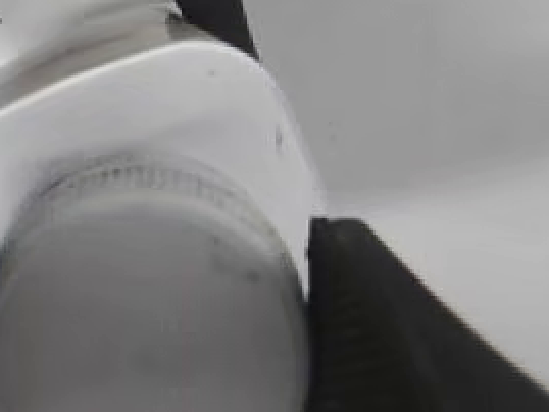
distance from camera to point (x=519, y=286)?
=> Estimated at 258 millimeters.
Say which is nearer to the lens: point (x=207, y=227) or point (x=94, y=64).
=> Point (x=207, y=227), I think.
Point (x=331, y=190) further away than point (x=15, y=368)? Reply YES or NO.
=> YES.
Quick one: point (x=533, y=84) or point (x=331, y=292), which is farther out from the camera?
=> Looks like point (x=533, y=84).
